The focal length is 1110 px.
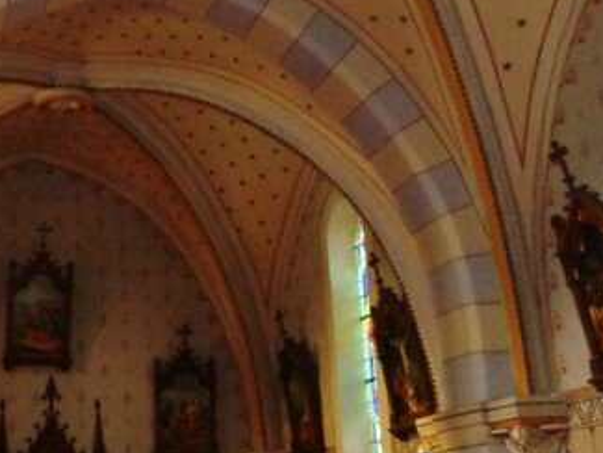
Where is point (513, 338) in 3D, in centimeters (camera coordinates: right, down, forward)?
(159, 85, 848)

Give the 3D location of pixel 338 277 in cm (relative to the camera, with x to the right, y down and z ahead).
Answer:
(39, 55, 1203)

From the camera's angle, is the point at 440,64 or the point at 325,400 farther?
the point at 325,400

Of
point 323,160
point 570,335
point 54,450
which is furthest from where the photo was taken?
point 54,450

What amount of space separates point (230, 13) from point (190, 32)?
1.03 meters

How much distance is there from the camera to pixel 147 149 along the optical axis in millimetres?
12361

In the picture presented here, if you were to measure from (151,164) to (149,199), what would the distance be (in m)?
1.04

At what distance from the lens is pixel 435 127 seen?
895cm

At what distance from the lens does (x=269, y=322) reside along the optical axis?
525 inches

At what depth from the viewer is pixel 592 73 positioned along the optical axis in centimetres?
817

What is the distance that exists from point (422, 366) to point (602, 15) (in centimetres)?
326

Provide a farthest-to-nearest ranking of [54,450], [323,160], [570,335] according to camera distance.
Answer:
[54,450]
[323,160]
[570,335]

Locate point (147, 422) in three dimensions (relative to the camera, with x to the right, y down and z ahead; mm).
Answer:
(-1909, 2424, 13576)

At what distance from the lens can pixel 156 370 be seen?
45.1 ft

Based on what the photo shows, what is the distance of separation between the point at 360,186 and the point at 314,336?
3.07 m

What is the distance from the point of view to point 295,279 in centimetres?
1289

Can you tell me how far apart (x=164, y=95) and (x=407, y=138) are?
286cm

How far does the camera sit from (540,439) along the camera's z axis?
817cm

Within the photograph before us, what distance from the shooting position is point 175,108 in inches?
468

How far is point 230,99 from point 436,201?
2438 millimetres

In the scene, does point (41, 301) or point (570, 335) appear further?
point (41, 301)

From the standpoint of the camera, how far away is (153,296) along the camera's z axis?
14.1 metres

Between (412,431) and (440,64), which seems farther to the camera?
(412,431)
